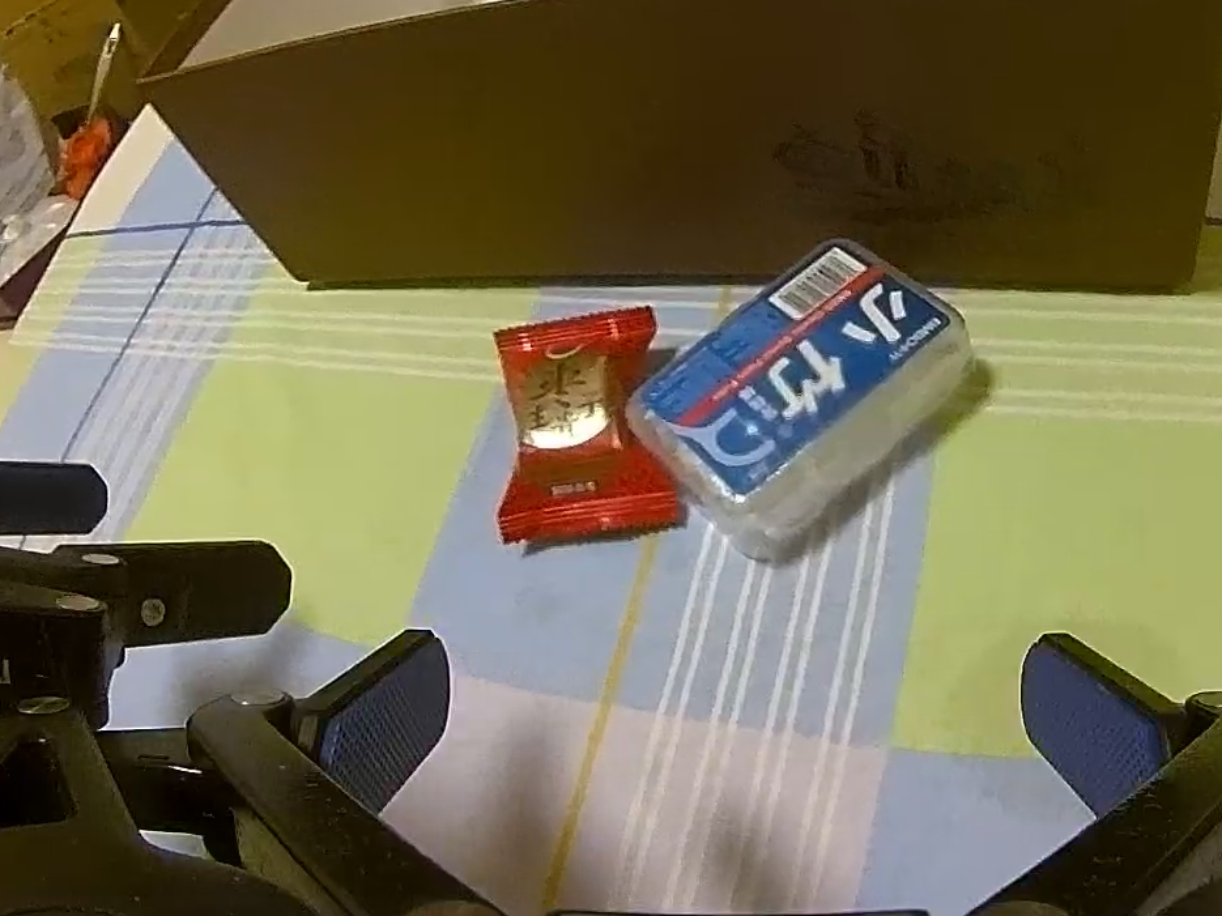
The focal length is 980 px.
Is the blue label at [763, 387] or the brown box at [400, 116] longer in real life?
The brown box.
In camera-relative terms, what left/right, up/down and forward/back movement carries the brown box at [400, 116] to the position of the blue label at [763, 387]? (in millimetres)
Right: 108 millimetres / down: 82 millimetres / back: 15 millimetres.
